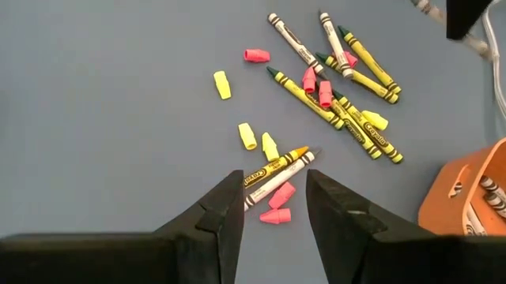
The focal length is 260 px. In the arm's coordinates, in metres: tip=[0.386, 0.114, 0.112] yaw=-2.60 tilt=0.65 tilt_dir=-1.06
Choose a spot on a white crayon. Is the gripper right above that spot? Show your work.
White crayon: at (269, 186)
Where the gripper would land: (262, 202)
Offset right in the image ≈ 0.006 m
Offset up in the image ≈ 0.013 m
Image right, in the arm's axes = (cos(yaw), sin(yaw)) = (cos(-2.60), sin(-2.60)) = (-0.857, -0.516)
Image up, in the arm's axes = (-sin(yaw), cos(yaw)) = (0.516, -0.857)
Move = offset right · image right + offset up · image up = 0.006 · (-0.857, -0.516) + 0.013 · (0.516, -0.857) = (0.002, -0.014) m
Target = tip + move = (0.386, 0.114) + (0.002, -0.014) = (0.388, 0.100) m
Length of the move = √(0.002² + (-0.014)²) = 0.014 m
Lined up (within 0.02 m)? 0.014 < 0.02, so yes
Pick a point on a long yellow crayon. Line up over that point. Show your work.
Long yellow crayon: at (352, 42)
Where the gripper would land: (262, 202)
Offset right in the image ≈ 0.090 m
Offset up in the image ≈ 0.158 m
Image right, in the arm's axes = (cos(yaw), sin(yaw)) = (cos(-2.60), sin(-2.60)) = (-0.857, -0.516)
Image up, in the arm's axes = (-sin(yaw), cos(yaw)) = (0.516, -0.857)
Move = offset right · image right + offset up · image up = 0.090 · (-0.857, -0.516) + 0.158 · (0.516, -0.857) = (0.004, -0.182) m
Target = tip + move = (0.386, 0.114) + (0.004, -0.182) = (0.390, -0.068) m
Length of the move = √(0.004² + (-0.182)²) = 0.182 m
Lined up before the move (within 0.02 m)? 0.182 ≥ 0.02, so no
